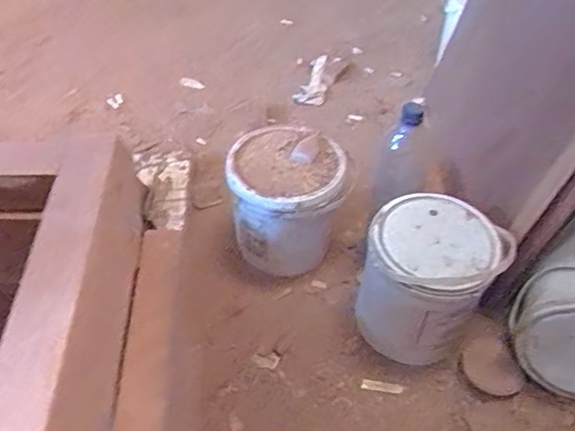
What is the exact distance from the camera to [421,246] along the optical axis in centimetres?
81.7

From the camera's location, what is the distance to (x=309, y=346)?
918 mm

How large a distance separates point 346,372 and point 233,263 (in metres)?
0.304

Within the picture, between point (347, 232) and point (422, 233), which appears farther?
point (347, 232)

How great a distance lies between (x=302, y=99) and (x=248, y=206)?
24.20 inches

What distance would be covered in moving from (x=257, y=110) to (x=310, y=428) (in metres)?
0.828

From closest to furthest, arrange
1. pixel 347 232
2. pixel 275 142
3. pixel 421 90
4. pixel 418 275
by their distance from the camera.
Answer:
1. pixel 418 275
2. pixel 275 142
3. pixel 347 232
4. pixel 421 90

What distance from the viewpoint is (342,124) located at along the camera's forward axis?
1.382 meters

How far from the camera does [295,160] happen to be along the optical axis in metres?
0.934

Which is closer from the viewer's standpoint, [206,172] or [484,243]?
[484,243]

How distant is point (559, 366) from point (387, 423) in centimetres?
26.3

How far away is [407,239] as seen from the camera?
0.824 metres

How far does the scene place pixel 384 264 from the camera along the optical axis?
788mm

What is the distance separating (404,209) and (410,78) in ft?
2.956

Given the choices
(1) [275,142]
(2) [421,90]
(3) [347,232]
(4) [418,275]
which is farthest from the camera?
(2) [421,90]

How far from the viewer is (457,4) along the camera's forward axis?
4.831 feet

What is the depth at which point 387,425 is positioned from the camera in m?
0.835

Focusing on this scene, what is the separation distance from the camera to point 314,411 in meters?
0.851

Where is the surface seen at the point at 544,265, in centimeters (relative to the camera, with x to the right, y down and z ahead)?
(38.8, 7.6, 86.2)

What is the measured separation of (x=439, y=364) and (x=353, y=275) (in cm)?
21.1

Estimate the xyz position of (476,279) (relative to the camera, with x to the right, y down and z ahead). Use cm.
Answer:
(24.4, 8.3, 73.5)

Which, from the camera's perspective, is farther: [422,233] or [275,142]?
[275,142]

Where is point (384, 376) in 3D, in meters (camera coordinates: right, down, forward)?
(0.152, 0.252, 0.890)
